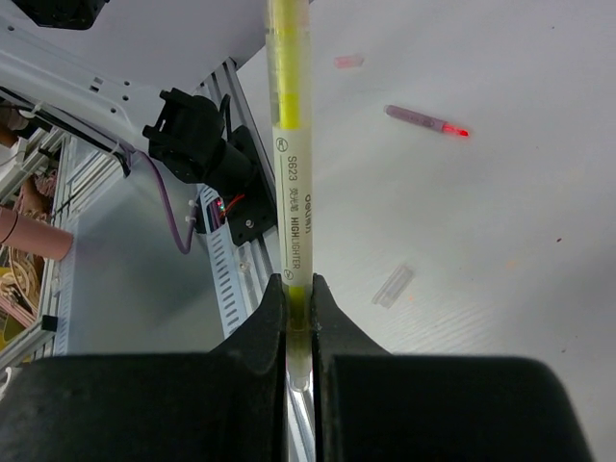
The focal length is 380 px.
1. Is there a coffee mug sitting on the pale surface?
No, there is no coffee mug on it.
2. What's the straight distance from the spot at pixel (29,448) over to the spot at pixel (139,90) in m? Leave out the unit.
0.432
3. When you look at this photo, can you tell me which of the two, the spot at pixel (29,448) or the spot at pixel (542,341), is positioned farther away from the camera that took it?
spot at pixel (542,341)
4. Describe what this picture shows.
A gripper with dark fingers holds a yellow highlighter upright above a pale surface, with a small reddish pen-like object lying nearby and metal rails and black machine parts at the left.
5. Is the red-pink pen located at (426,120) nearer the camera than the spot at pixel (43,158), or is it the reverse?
red-pink pen located at (426,120)
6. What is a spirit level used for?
It is used to check whether a surface is perfectly horizontal or vertical.
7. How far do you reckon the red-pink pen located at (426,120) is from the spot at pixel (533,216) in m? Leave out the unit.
0.148
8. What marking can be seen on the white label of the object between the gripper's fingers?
It has dark printed lettering that includes the word HIGHLIGHTER.
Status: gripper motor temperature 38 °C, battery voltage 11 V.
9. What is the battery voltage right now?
11 V
